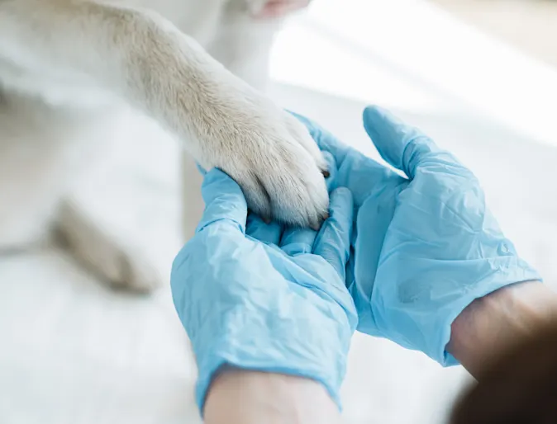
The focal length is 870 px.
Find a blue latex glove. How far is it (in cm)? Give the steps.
Position in the image: (417, 236)
Edges: (370, 107), (454, 362)
Apparent size = sqrt((454 - 370)^2 + (362 - 107)^2) = 268 px
Physical size ≈ 17.0 cm
Distance = focal length * physical size / apparent size = 870 * 17.0 / 268 = 55.2 cm
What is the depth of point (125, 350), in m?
0.777
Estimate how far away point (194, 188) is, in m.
0.729
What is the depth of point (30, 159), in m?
0.760
